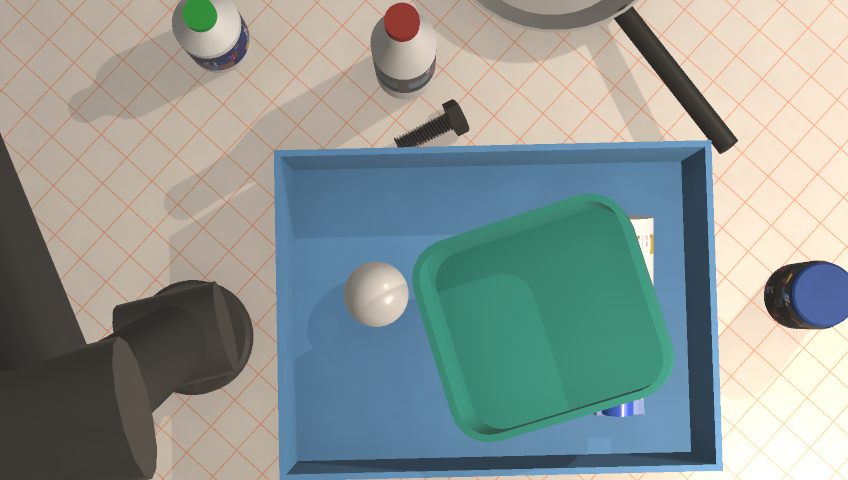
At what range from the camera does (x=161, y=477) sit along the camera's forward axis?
1357 millimetres

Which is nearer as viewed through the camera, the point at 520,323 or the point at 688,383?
the point at 520,323

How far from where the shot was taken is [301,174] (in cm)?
137.1

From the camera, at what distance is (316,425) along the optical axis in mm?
1357

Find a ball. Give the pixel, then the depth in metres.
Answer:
(376, 294), 1.301 metres

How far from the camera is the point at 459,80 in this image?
1379mm

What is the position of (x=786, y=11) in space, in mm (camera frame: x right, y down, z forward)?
(365, -230, 1383)

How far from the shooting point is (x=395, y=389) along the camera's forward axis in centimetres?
135.9

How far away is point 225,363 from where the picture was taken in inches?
48.00

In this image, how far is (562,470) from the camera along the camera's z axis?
1238 millimetres

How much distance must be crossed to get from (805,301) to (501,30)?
400 millimetres

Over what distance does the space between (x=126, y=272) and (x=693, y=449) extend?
58.6cm

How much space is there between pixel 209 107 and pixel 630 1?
0.43m

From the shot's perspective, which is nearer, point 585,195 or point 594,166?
point 585,195

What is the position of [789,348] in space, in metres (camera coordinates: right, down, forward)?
(0.363, 0.108, 1.364)

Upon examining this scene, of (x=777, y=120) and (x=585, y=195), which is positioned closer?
(x=585, y=195)

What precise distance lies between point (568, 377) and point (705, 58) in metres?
0.37

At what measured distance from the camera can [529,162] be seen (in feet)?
4.43
